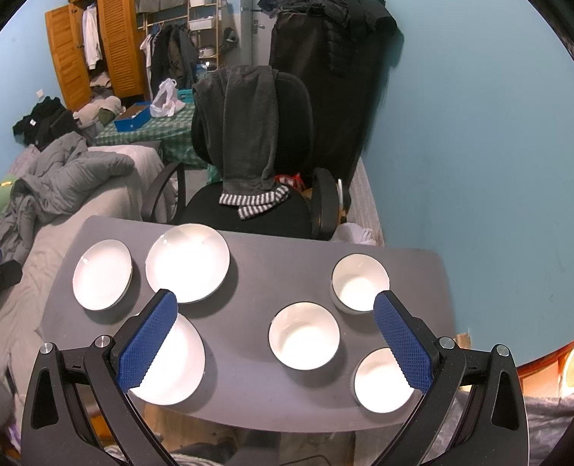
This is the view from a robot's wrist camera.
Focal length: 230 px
[request] Along the viewing direction, how far away is point (409, 226)?
[reply] 59.4 cm
[request] Of the two, point (414, 133) and point (114, 268), which one is farther back?
[reply] point (414, 133)
[request] Depth of point (85, 258) from the viewer?
[reply] 34.3 cm
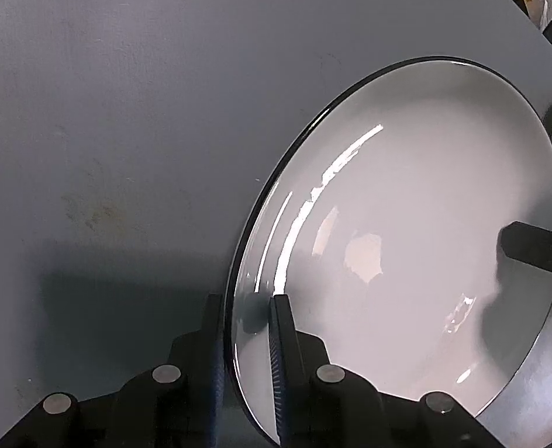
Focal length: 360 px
[request] Along the viewing direction, how far away is point (76, 163)?
[reply] 10.2 cm
[request] Of the two, point (313, 66) and point (532, 367), which one is farther back?
[reply] point (532, 367)
[request] Depth of point (345, 158) from the viewer?
[reply] 12.4 cm
